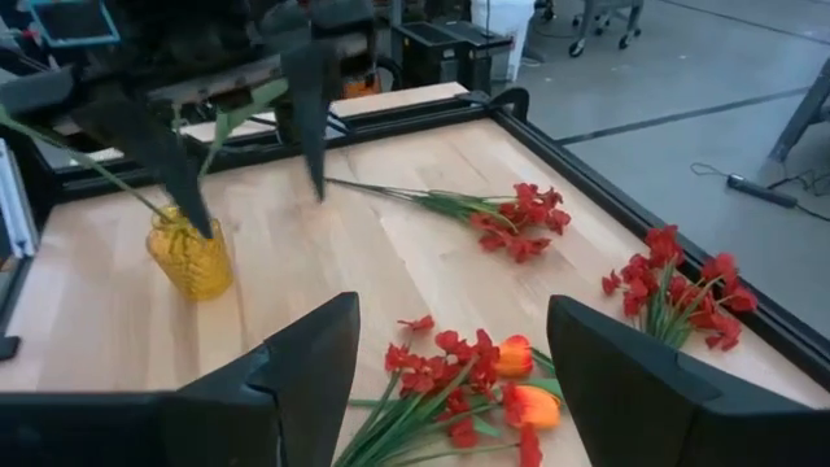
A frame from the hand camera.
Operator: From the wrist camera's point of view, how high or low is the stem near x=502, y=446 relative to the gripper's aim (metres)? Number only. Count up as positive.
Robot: -0.229
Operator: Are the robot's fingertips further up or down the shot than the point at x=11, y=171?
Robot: down
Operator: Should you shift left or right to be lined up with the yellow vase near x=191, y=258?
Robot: left
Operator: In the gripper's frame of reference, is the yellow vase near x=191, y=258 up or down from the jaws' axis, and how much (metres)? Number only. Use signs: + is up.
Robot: -0.117
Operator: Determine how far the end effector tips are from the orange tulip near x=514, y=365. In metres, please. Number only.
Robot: 0.294
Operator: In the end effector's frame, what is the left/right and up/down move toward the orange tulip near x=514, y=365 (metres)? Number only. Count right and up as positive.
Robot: 0.075, -0.186
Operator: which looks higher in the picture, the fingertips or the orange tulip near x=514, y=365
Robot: the fingertips
